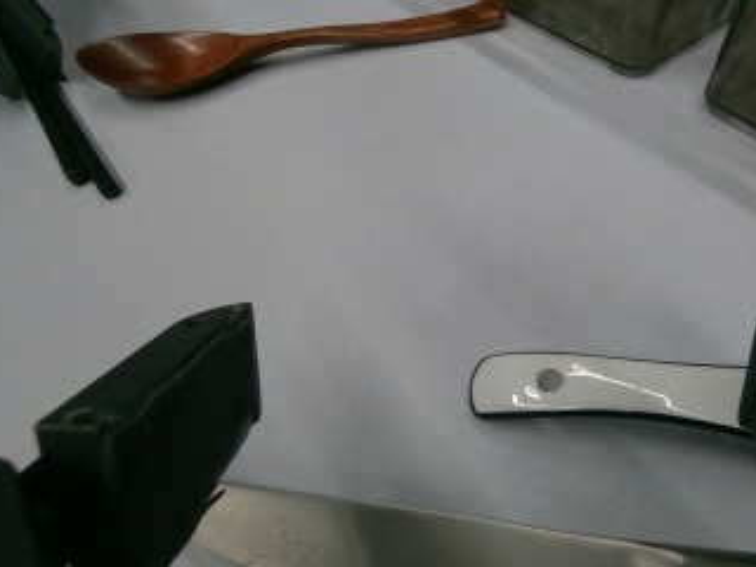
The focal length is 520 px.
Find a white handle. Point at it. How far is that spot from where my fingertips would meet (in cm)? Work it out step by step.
Where the fingertips would meet: pixel (486, 313), depth ~ 11.2 cm
White handle: pixel (608, 390), depth ~ 11.6 cm
Ahead = object depth - fingertip depth = 11.6 - 11.2 = 0.4 cm
Right of the fingertips ~ 2.8 cm
Down from the fingertips ~ 1.8 cm
Straight-line distance = sqrt(ahead**2 + right**2 + down**2) = sqrt(0.4**2 + 2.8**2 + 1.8**2) = 3.4 cm
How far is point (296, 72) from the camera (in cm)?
22.6
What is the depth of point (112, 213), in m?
0.18
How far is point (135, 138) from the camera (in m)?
0.21
